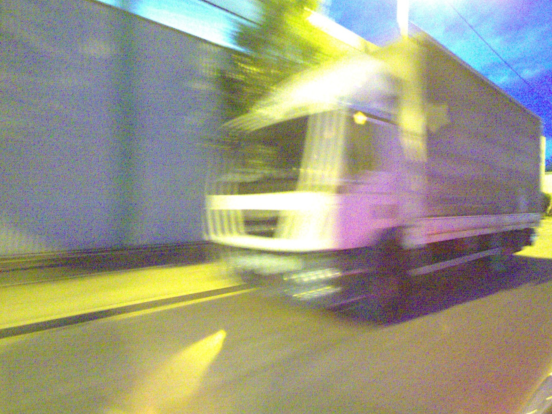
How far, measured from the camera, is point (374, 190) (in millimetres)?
4296

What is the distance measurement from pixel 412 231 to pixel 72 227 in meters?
7.38

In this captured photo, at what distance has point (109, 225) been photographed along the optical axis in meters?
8.60

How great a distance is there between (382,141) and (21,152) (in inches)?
292

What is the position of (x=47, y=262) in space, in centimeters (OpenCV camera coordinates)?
(-471, 110, 725)

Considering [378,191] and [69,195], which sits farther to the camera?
[69,195]

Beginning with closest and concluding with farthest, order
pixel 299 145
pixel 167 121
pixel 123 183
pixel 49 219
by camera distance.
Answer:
pixel 299 145
pixel 49 219
pixel 123 183
pixel 167 121

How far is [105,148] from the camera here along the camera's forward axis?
8.49 metres

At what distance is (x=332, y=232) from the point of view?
12.4 feet

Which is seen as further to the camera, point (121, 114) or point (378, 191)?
point (121, 114)

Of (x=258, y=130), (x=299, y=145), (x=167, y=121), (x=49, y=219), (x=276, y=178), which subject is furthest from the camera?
(x=167, y=121)

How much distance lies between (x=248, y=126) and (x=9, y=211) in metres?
5.78

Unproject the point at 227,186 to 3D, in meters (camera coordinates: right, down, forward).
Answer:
(-0.73, -0.30, 5.30)

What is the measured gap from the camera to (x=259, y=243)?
447 cm

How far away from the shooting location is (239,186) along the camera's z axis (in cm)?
492

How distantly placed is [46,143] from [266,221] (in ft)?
20.1

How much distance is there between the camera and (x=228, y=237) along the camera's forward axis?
4995 millimetres

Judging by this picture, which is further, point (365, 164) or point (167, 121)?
point (167, 121)

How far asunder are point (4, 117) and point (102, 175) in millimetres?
2134

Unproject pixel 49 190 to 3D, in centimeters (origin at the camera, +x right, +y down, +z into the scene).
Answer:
(-502, -35, 778)

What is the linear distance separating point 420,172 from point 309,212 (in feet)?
6.28

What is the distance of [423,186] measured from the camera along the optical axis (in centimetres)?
480

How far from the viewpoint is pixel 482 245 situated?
7.80 meters
